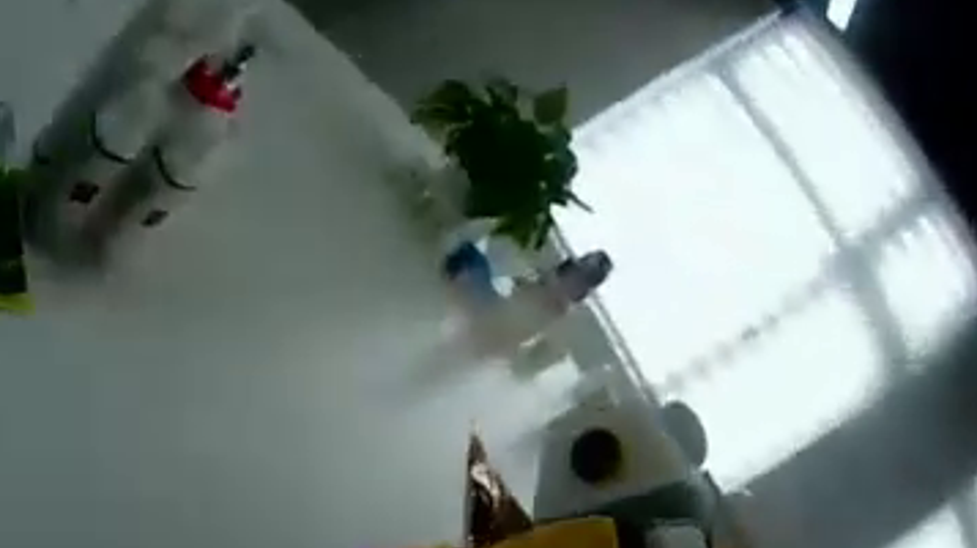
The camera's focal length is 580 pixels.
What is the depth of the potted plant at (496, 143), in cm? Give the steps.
True size ≈ 33.6 cm
Endpoints: (487, 80), (510, 240)
Size in the image = √((510 - 487)² + (240 - 80)²) = 162 px
Distance = focal length · true size / size in the image = 580 · 33.6 / 162 = 120.3 cm
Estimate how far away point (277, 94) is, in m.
0.788
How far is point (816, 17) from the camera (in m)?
2.208
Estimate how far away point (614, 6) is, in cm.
247.7
